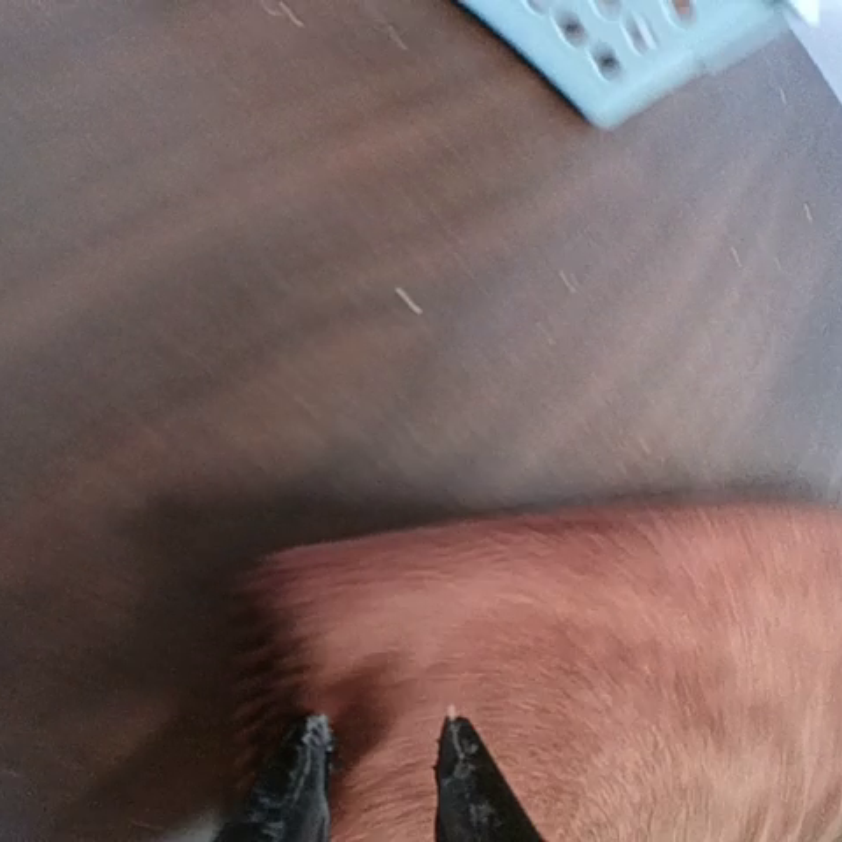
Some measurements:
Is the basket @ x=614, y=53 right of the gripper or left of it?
Right
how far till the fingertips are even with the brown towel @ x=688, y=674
3.9 cm
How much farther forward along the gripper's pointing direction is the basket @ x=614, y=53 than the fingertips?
10.9 cm
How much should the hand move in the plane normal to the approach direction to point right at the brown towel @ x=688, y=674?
Right by 8.7 cm, down by 3.2 cm
